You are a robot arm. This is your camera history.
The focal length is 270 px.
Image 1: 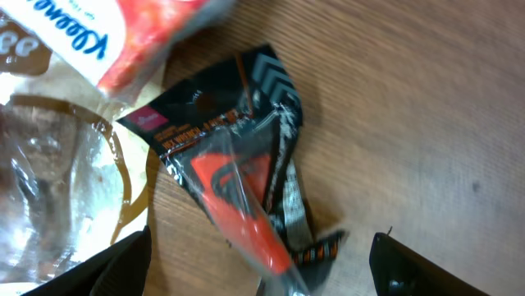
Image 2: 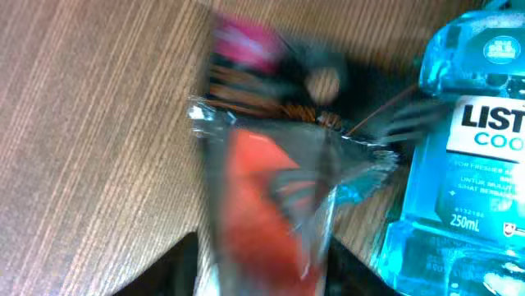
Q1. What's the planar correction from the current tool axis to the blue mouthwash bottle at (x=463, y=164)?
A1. right by 3.3 inches and up by 0.8 inches

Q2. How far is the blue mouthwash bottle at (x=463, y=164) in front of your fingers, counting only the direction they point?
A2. 1.0 inches

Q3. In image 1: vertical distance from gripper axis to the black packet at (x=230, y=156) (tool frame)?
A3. up by 0.8 inches

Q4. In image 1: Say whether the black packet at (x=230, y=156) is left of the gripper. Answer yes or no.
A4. yes

